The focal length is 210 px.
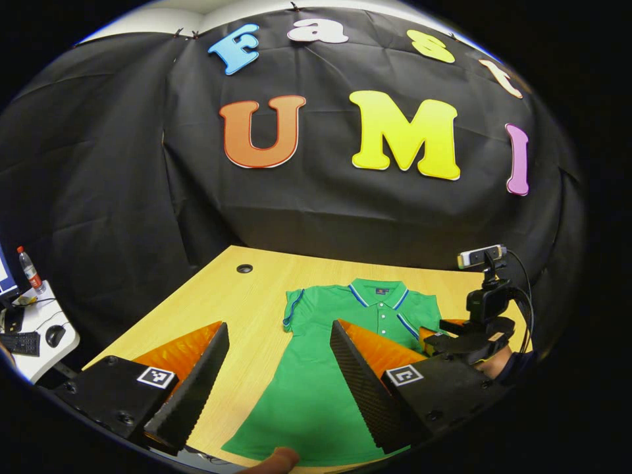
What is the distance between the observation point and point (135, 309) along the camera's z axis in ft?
1.907

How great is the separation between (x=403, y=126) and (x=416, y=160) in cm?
12.3

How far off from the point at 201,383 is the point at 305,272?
1.898 ft

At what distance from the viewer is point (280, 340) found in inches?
15.00

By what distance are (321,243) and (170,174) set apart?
2.069 feet

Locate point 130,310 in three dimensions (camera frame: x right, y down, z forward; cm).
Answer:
(-74.8, 34.8, 56.0)

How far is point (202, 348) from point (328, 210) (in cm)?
59.8

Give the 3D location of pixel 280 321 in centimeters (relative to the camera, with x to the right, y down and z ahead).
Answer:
(-7.6, 21.8, 43.6)

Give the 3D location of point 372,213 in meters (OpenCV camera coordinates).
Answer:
(0.175, -0.081, 0.632)

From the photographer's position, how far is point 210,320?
40.2 centimetres

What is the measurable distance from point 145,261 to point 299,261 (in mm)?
592

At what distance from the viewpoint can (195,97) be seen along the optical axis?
0.512 metres

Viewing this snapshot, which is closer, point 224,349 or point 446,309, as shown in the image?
point 224,349

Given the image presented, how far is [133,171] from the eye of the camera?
472mm

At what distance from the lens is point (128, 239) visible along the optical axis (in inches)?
20.50

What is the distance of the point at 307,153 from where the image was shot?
608 millimetres

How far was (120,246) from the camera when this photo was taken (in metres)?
0.498

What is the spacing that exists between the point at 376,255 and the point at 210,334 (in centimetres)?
64.9

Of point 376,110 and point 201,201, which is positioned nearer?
point 376,110

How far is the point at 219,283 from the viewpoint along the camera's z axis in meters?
0.550

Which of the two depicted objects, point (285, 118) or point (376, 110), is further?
point (285, 118)
